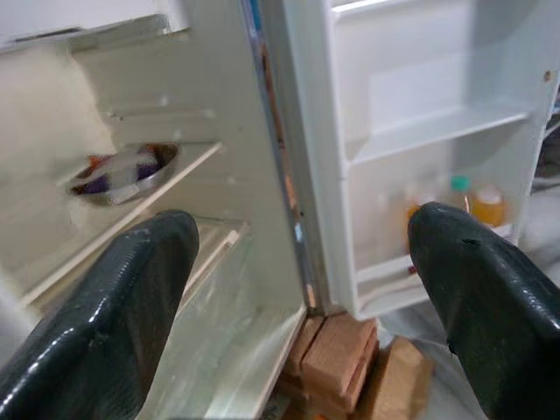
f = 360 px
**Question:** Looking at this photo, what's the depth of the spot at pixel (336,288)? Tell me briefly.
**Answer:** About 71.3 cm.

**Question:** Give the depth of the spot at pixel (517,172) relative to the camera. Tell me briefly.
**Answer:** About 62.2 cm from the camera.

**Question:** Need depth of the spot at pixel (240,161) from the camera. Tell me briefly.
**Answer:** Roughly 61.4 cm from the viewpoint.

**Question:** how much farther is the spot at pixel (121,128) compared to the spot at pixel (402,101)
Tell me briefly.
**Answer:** The spot at pixel (121,128) is 10.1 cm farther back.

